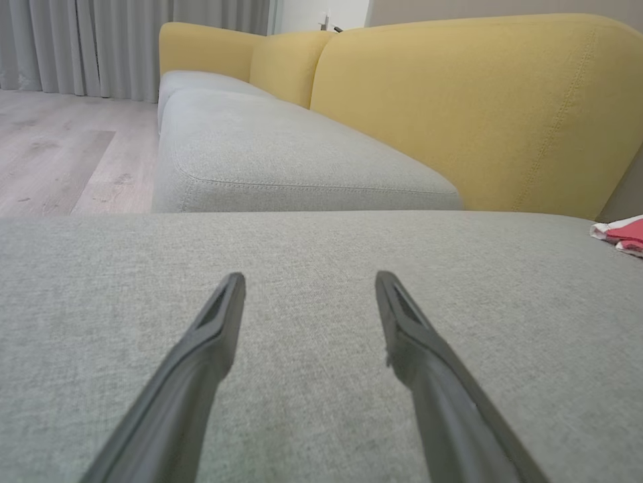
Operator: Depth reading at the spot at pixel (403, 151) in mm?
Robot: 902 mm
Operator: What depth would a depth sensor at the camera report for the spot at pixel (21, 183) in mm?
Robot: 1061 mm
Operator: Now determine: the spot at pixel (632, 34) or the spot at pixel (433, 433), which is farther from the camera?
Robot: the spot at pixel (632, 34)
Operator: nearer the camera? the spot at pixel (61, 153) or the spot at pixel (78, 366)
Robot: the spot at pixel (78, 366)
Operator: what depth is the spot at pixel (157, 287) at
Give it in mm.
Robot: 151 mm
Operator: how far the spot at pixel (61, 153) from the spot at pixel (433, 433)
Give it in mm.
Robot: 1818 mm
